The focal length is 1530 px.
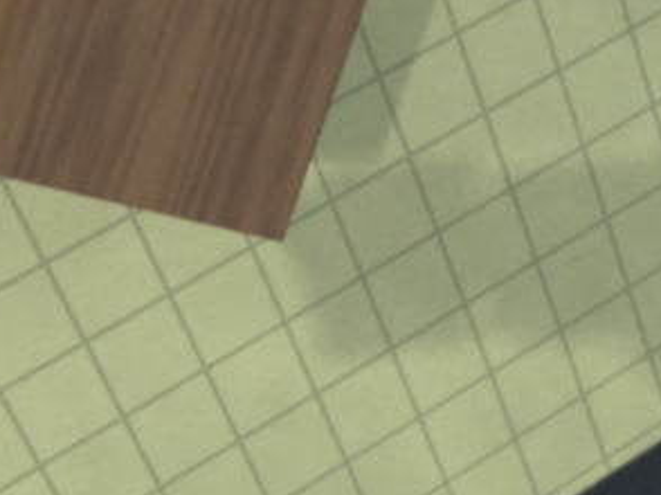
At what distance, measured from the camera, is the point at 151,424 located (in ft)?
0.990

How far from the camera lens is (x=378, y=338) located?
0.318m

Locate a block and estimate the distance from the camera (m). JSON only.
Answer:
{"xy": [140, 23], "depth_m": 0.219}

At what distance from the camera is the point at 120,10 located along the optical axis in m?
0.217

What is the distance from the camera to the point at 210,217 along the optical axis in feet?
0.767

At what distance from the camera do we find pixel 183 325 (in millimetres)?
298

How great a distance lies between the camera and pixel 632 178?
33.4 cm
